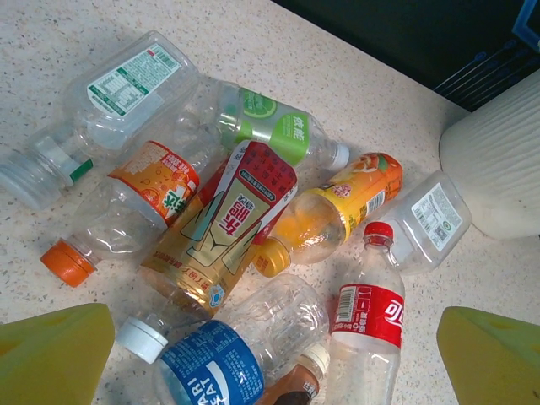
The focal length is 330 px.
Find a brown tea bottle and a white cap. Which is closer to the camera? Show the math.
Brown tea bottle: at (297, 388), depth ≈ 24.4 cm
White cap: at (143, 341), depth ≈ 20.0 cm
Compare the depths: 20.0 < 24.4
Answer: white cap
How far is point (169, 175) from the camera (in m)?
0.235
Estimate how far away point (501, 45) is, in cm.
55.0
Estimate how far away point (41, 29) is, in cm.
28.4
